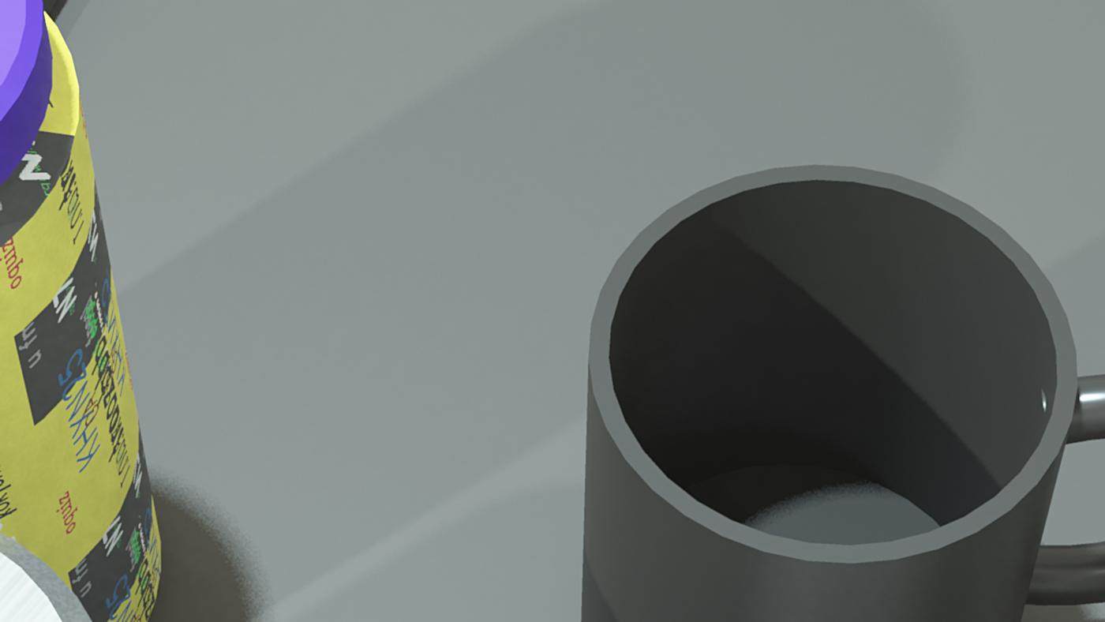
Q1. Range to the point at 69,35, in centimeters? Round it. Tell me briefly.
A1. Somewhere near 60 cm.

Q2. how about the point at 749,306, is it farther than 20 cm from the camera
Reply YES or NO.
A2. YES.

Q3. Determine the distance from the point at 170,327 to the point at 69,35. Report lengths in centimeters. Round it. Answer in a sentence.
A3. It's about 8 cm.

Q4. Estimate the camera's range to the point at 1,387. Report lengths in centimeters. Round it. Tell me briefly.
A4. Depth: 44 cm.

